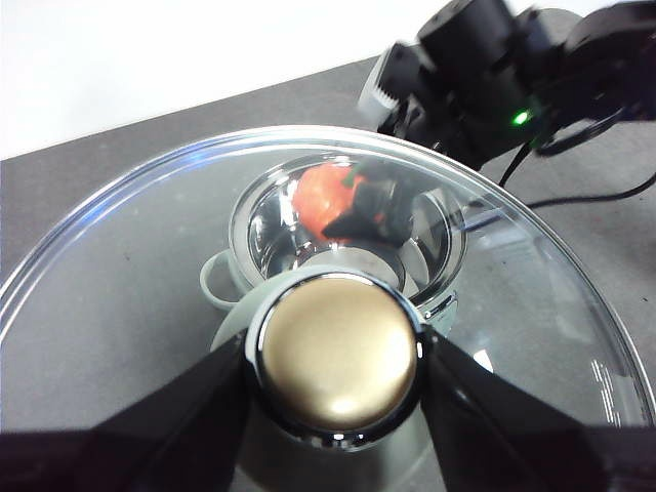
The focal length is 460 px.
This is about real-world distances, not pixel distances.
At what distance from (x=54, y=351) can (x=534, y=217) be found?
0.54m

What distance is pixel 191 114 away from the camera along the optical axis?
2.722 feet

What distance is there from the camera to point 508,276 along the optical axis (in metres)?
0.60

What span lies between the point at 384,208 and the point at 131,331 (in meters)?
0.43

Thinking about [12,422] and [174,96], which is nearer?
[12,422]

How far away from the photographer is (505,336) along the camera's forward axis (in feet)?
1.79

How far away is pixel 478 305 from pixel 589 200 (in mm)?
267

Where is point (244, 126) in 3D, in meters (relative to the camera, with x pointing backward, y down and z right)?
(-0.804, -0.207, -0.157)

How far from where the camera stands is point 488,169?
0.73 metres

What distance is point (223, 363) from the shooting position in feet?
0.35

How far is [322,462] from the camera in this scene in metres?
0.12

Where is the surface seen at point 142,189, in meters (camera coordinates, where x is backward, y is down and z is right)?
(-0.194, -0.024, -0.080)

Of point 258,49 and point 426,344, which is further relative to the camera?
point 258,49

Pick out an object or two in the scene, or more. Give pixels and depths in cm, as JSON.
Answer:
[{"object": "lid", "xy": [124, 278], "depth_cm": 58.9}]

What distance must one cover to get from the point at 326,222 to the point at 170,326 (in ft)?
1.28

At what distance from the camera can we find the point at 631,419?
170mm

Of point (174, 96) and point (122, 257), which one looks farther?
point (174, 96)

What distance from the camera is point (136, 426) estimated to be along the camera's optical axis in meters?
0.08
